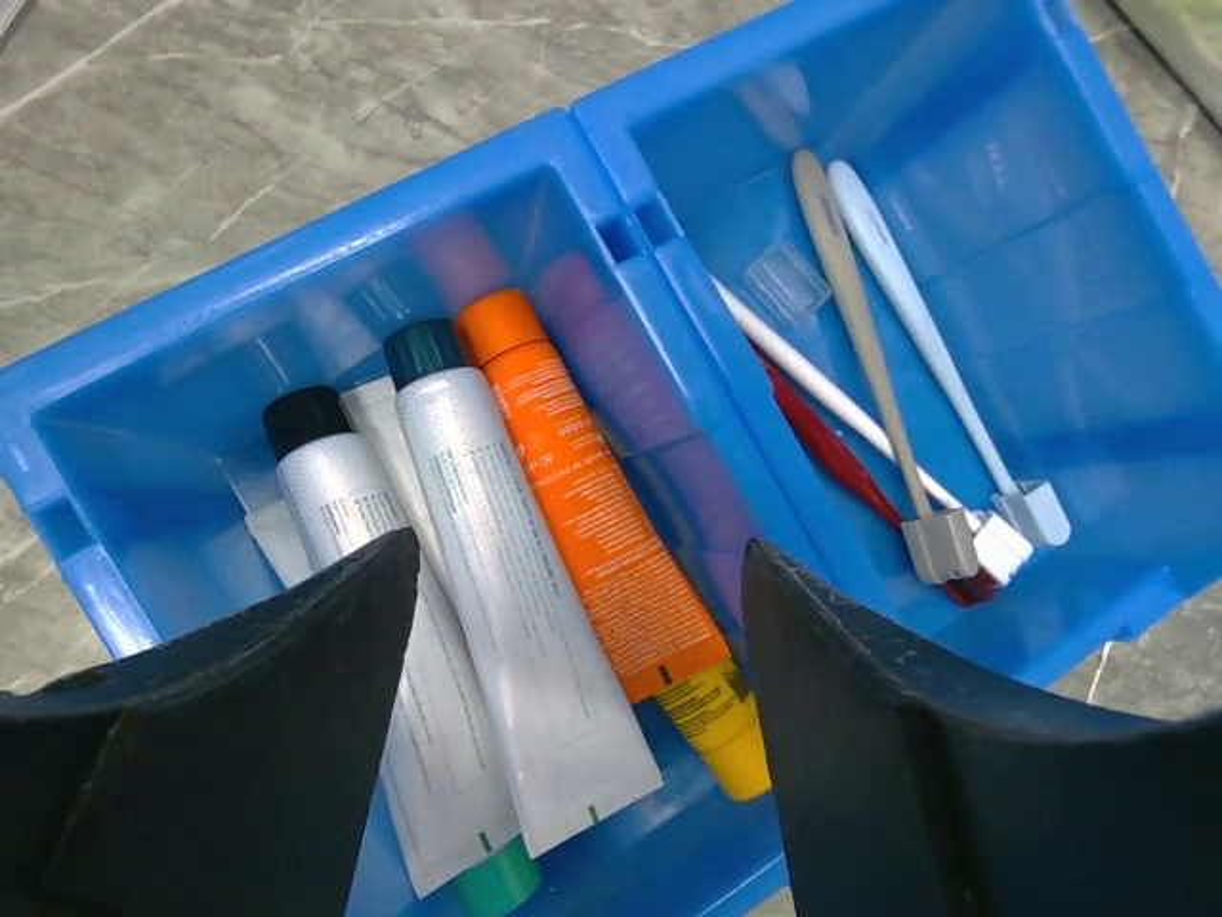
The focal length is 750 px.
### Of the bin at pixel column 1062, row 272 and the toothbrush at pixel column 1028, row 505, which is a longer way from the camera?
toothbrush

